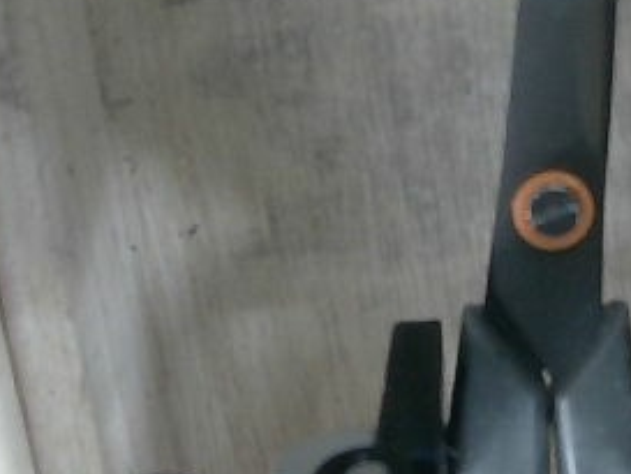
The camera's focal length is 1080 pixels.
Hey, which is nearer the camera, the point at <581, 72> or the point at <88, 179>? Answer in a sentence.
Of the point at <581, 72> and the point at <88, 179>, nearest the camera position is the point at <581, 72>.
Can you measure the point at <458, 440> to the point at <451, 426> (cm)? Answer in a sentence.
The segment joining the point at <458, 440> and the point at <451, 426> has a length of 0.2 cm.
Give me the depth of the point at <451, 426>. Report lengths in cm. Answer in a sentence.
Looking through the camera, the point at <451, 426> is about 14.3 cm away.
how much farther is the point at <336, 102> compared to the point at <590, 371>
Report lengths in cm. Answer in a sentence.
Along the viewing axis, the point at <336, 102> lies beyond the point at <590, 371> by 5.2 cm.
So is the point at <458, 440> further from the camera than 9 cm, would you say? Yes or no?
Yes.
Please tell me the depth of the point at <530, 472> as seen from the camera. Report lengths in cm. Answer in a sentence.
The point at <530, 472> sits 14.1 cm from the camera.
